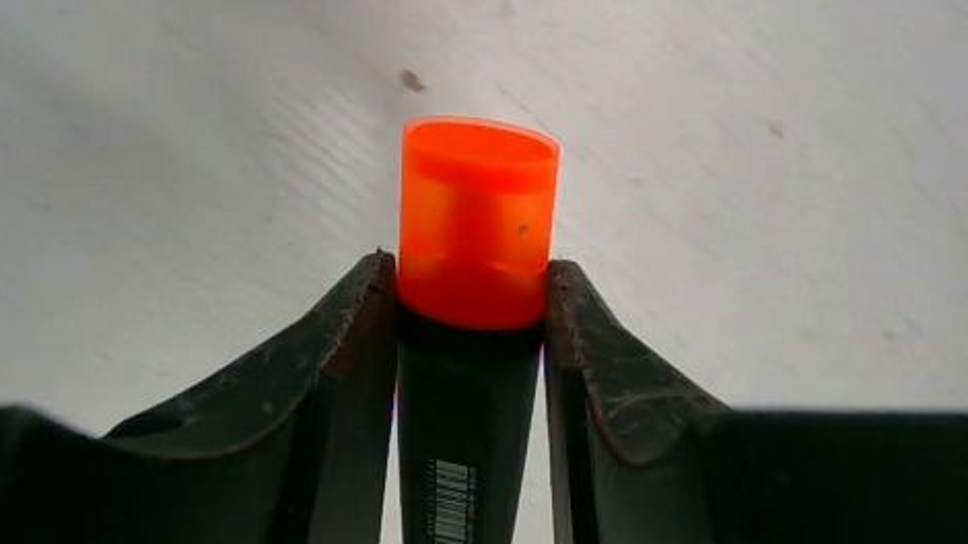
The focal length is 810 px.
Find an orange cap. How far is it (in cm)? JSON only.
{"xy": [480, 178], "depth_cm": 12.5}
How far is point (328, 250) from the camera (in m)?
0.227
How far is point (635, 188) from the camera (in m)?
0.236
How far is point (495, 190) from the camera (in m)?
0.126
